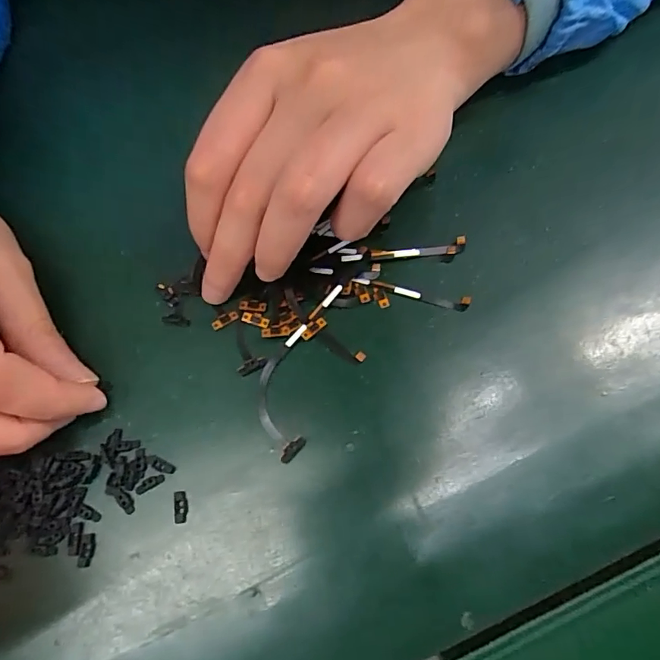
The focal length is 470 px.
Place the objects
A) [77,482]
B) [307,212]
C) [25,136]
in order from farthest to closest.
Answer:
[25,136]
[77,482]
[307,212]

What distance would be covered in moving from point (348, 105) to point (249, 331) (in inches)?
3.49

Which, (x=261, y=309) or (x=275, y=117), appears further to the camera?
(x=261, y=309)

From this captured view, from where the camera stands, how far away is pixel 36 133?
0.28 m

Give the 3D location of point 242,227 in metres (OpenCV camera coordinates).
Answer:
(-0.030, -0.036, 0.166)

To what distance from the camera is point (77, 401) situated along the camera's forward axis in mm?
169

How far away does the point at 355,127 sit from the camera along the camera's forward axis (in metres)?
0.15

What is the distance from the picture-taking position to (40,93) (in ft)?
0.91

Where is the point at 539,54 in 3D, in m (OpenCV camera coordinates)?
(0.092, -0.120, 0.204)

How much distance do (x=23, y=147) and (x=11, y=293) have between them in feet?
0.47

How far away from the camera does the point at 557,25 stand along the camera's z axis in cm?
19.5

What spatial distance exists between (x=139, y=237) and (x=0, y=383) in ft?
0.58

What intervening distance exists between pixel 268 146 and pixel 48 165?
0.19m

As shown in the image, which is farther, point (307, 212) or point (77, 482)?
point (77, 482)

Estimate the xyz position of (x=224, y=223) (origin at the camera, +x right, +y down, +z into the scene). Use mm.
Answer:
(-38, -38, 170)

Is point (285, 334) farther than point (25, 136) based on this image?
No

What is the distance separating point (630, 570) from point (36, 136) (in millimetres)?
352

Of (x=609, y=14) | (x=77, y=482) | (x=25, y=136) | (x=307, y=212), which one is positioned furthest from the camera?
(x=25, y=136)

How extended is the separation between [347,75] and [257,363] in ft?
0.34

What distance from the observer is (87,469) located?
0.17m

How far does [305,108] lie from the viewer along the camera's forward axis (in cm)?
15.1

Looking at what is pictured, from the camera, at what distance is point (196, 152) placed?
16.2 centimetres

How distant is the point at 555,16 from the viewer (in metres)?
0.19
